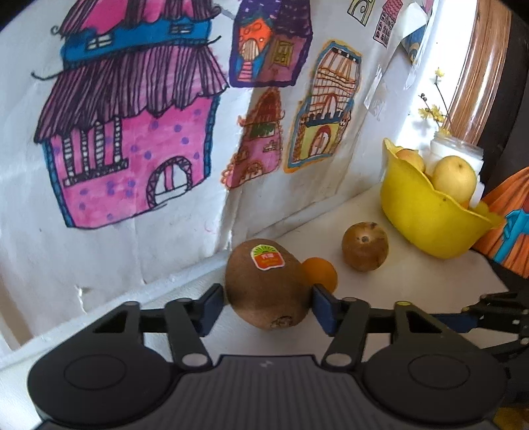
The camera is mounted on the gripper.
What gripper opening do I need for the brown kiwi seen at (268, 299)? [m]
0.048
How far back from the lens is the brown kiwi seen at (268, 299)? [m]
0.127
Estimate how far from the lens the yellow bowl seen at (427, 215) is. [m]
0.246
